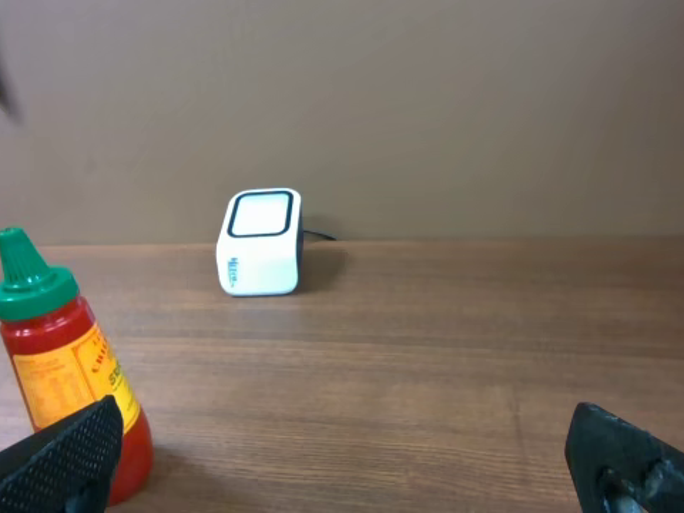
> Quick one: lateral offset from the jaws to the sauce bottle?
0.159 m to the left
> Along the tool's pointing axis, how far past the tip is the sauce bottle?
~0.138 m
